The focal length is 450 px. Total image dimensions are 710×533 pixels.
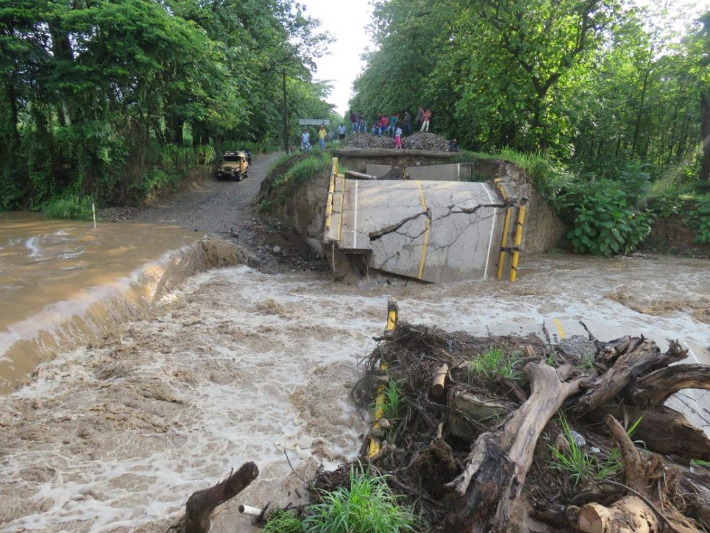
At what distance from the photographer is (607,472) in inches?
111

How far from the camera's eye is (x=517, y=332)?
219 inches

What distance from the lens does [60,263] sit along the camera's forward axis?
820cm

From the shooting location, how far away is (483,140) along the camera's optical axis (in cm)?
1528

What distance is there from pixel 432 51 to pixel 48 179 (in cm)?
1675

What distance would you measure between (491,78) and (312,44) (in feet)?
40.5

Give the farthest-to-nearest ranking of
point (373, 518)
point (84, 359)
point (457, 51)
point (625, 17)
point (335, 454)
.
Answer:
point (457, 51)
point (625, 17)
point (84, 359)
point (335, 454)
point (373, 518)

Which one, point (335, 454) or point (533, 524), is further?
point (335, 454)

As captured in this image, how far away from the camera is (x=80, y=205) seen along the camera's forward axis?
13458 mm

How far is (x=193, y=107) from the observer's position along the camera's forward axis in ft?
54.8

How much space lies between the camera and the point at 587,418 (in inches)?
138

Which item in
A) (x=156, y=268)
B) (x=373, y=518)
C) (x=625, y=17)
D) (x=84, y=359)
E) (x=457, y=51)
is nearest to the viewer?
(x=373, y=518)

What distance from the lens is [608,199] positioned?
12.5m

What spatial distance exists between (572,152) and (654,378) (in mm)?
13778

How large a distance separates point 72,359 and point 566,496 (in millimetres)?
5862

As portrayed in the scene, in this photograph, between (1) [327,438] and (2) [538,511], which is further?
(1) [327,438]

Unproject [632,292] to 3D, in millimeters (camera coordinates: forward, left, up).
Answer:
(8925, -5667, -532)

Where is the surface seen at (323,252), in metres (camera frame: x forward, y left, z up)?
(11.14, 0.78, 0.34)

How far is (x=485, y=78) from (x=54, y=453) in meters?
14.8

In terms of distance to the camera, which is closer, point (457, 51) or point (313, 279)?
point (313, 279)

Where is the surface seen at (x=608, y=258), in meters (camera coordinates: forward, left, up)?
(12.11, -7.03, 0.24)

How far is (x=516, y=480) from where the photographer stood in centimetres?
257

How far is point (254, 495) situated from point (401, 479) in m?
1.20
